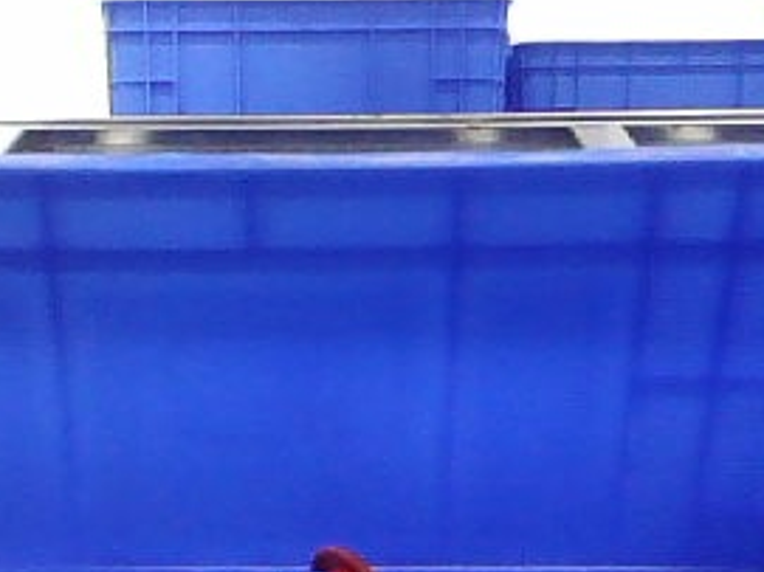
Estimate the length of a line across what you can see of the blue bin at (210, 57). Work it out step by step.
True span ≈ 42.9 cm
Opposite edges: (108, 58), (506, 55)
Span in the image = √((506 - 108)² + (58 - 55)²) = 398 px
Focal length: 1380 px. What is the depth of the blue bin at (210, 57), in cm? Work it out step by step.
Distance = focal length × true span / span in the image = 1380 × 42.9 / 398 = 148.7 cm
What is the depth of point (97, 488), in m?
0.52
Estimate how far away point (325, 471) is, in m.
0.51
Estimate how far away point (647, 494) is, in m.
0.51
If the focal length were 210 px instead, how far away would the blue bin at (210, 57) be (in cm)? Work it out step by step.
Distance = focal length × true span / span in the image = 210 × 42.9 / 398 = 22.6 cm
